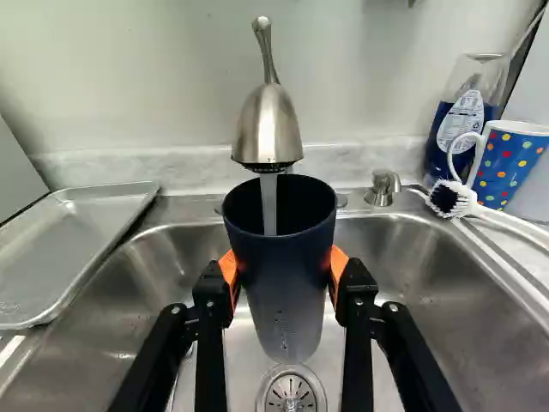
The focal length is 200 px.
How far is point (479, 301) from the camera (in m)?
0.273
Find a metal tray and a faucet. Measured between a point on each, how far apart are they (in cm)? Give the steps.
Metal tray: pixel (57, 240), depth ≈ 34.9 cm
Faucet: pixel (386, 180), depth ≈ 37.1 cm
Difference in the image plane ≈ 59.2 cm
Depth difference = 37.1 - 34.9 = 2.2 cm
Distance = √(difference in the image plane² + depth difference²) = √(59.2² + 2.2²) = 59.2 cm
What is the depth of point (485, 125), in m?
0.324
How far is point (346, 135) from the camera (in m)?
0.437
